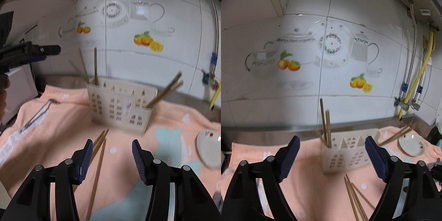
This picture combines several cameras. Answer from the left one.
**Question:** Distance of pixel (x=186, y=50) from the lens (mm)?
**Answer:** About 231 mm.

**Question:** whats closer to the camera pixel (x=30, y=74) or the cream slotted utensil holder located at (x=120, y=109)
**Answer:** The cream slotted utensil holder located at (x=120, y=109).

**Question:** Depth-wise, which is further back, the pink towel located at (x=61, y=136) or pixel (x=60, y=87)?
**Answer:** Pixel (x=60, y=87).

